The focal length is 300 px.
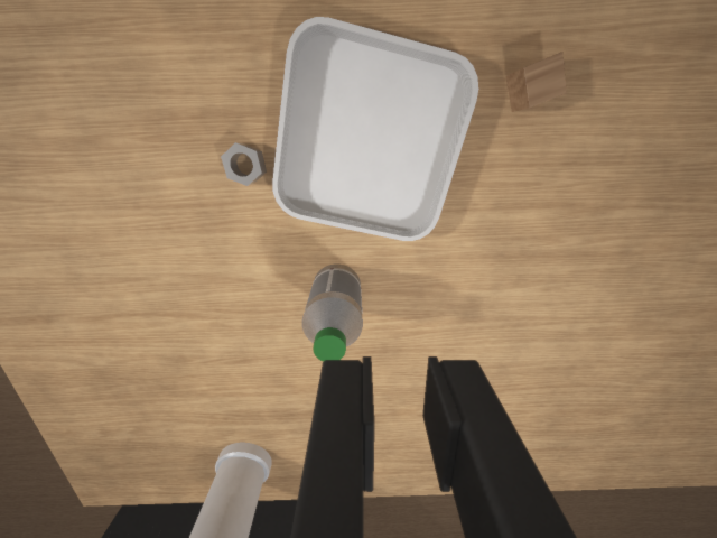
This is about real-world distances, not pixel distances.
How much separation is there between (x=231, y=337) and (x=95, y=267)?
18.9cm

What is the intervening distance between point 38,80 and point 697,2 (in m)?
0.658

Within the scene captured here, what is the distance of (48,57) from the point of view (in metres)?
0.295

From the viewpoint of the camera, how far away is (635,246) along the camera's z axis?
1.242 ft

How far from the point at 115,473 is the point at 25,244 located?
420 mm

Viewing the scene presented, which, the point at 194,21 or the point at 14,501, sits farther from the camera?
the point at 14,501

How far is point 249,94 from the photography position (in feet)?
1.017

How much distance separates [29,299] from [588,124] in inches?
28.42

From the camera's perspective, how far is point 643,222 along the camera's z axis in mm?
367

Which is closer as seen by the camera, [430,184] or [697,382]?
[430,184]

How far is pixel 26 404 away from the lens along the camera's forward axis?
460mm

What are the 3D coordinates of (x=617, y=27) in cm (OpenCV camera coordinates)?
(25.7, -23.9, 29.3)

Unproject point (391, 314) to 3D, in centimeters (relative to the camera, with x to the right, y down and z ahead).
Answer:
(4.6, 6.3, 41.0)

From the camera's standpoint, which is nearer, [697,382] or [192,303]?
[192,303]

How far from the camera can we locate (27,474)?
165.0 centimetres

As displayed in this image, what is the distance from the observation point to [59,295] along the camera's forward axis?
392 millimetres

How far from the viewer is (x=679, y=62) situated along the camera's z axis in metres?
0.305

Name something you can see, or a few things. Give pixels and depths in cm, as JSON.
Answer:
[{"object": "bottle", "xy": [333, 312], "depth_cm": 28.6}, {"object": "nut", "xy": [234, 169], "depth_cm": 32.5}, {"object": "tray", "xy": [370, 129], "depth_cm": 32.1}]
